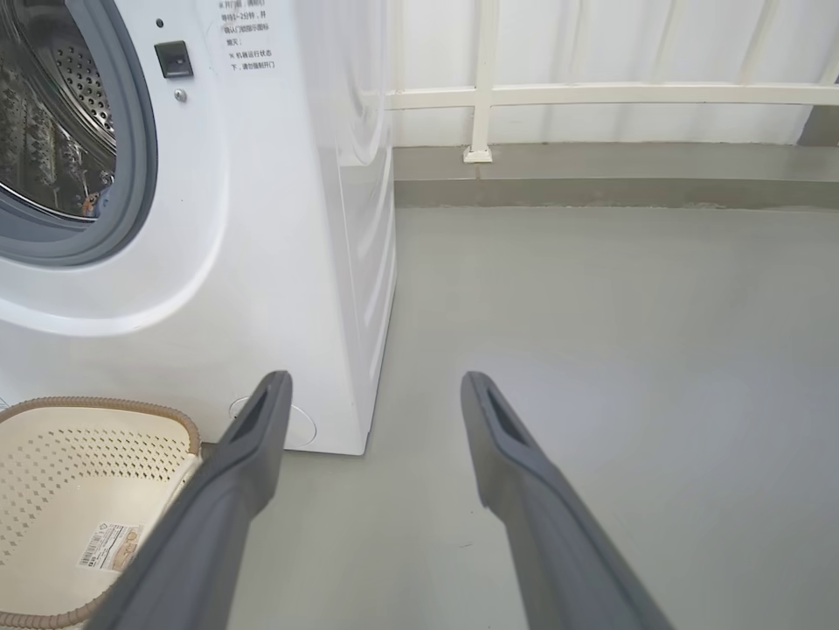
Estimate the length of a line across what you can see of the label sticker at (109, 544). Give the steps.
Real size ≈ 5.3 cm
Edges: (106, 570), (112, 523)
Size in the image = √((112 - 106)² + (570 - 523)²) = 47 px
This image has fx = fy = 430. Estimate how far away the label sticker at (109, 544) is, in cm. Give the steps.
Distance = focal length · real size / size in the image = 430 · 5.3 / 47 = 48.5 cm
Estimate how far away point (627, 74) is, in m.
0.978
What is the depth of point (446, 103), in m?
1.002
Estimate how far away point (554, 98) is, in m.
0.988
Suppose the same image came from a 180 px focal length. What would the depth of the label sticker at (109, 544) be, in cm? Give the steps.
Distance = focal length · real size / size in the image = 180 · 5.3 / 47 = 20.3 cm
